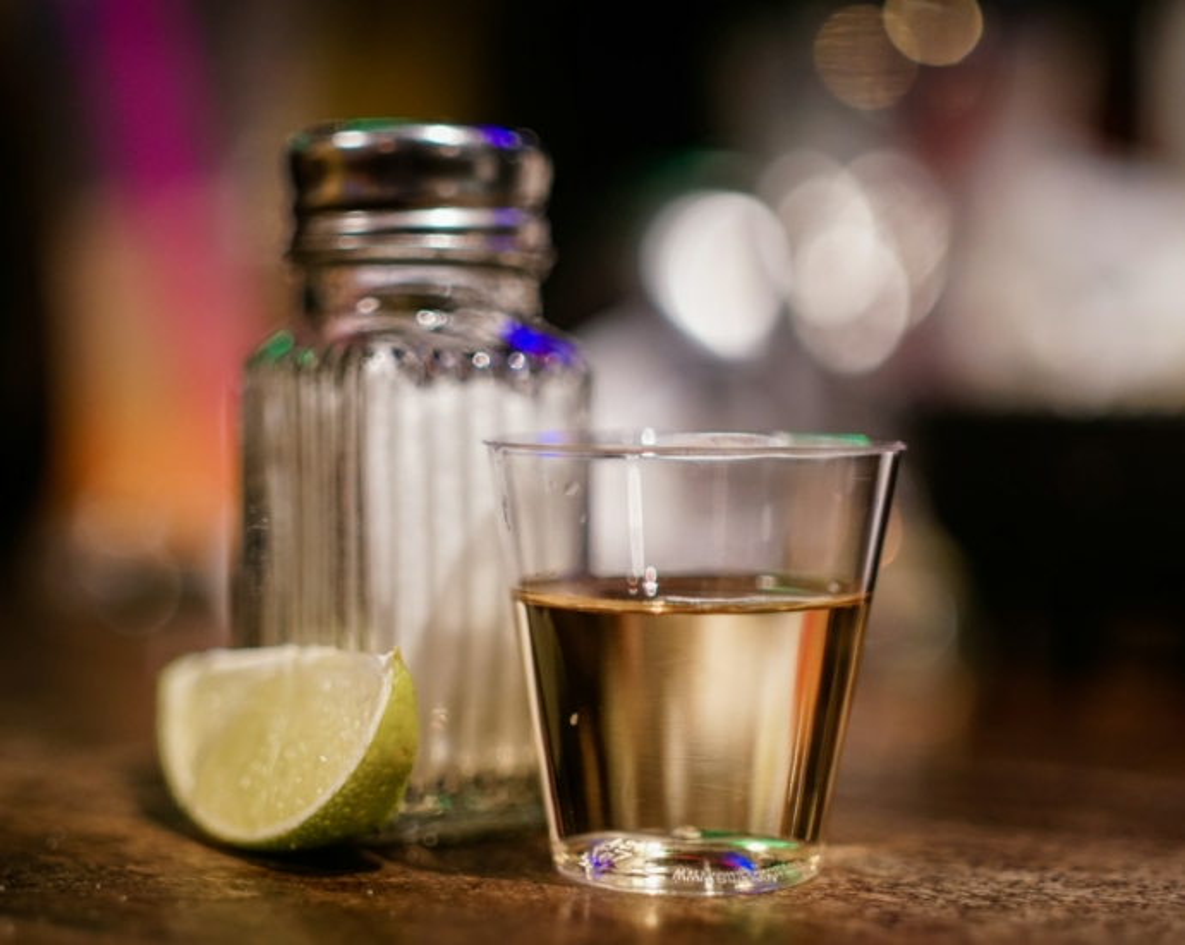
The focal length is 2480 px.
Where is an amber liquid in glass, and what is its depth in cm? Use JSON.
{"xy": [691, 717], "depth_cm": 27.4}
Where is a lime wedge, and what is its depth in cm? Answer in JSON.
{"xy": [287, 741], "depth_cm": 29.2}
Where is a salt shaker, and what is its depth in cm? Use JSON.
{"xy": [409, 435], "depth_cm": 30.7}
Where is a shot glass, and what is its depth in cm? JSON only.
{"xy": [692, 643], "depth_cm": 27.4}
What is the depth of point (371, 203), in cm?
31.2
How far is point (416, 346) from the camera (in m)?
0.310
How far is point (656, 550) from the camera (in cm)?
28.0
